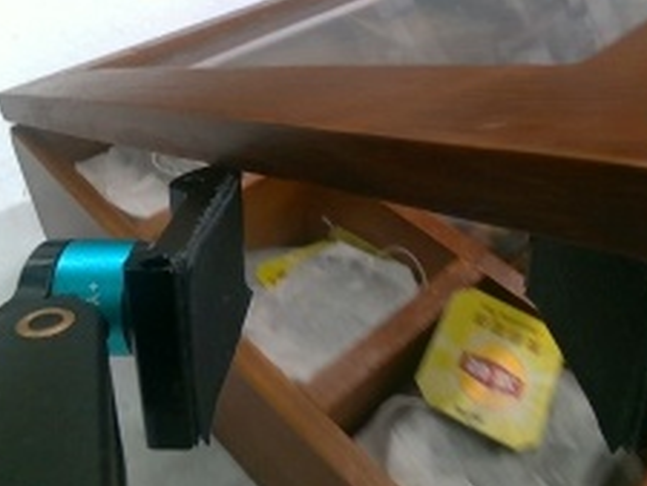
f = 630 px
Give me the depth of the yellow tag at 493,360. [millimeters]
139 mm
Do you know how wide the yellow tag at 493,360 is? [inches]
1.1 in
